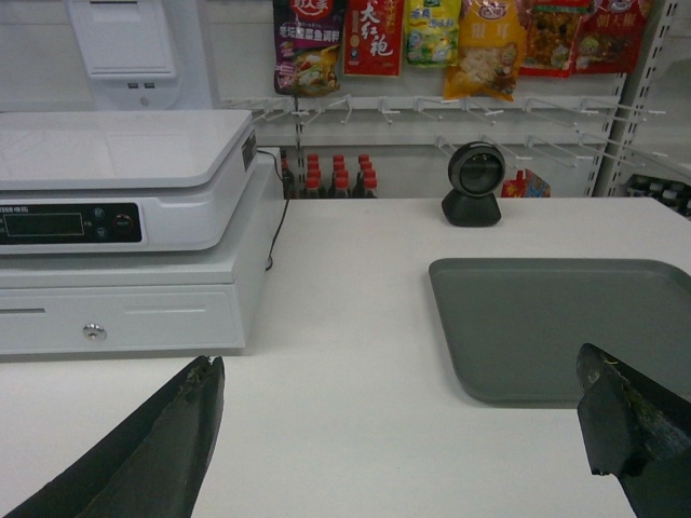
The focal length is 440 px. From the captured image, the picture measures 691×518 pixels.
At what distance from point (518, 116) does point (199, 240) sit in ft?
3.541

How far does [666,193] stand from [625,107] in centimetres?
26.2

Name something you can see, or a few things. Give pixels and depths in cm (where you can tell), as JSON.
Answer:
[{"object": "tray", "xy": [561, 325]}, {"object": "counter", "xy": [346, 433], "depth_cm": 37.9}]

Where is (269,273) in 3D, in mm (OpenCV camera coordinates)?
(-121, 9, 607)

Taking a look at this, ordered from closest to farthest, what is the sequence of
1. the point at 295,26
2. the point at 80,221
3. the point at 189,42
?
1. the point at 80,221
2. the point at 189,42
3. the point at 295,26

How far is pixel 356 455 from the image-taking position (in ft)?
1.178

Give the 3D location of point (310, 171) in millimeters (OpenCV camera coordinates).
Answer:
(-115, -242, 1094)

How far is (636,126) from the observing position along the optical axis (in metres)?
1.237

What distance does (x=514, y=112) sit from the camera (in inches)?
47.25

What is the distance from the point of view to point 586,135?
4.061ft

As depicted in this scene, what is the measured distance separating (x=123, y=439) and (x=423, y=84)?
122.2cm

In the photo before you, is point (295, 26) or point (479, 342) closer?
point (479, 342)

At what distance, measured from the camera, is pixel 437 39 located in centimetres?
106.4

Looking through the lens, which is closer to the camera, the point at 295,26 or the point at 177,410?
the point at 177,410

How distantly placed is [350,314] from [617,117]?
113.9 centimetres

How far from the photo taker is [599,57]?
1.103 m

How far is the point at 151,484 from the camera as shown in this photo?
0.073 meters

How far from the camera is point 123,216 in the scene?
0.380 m
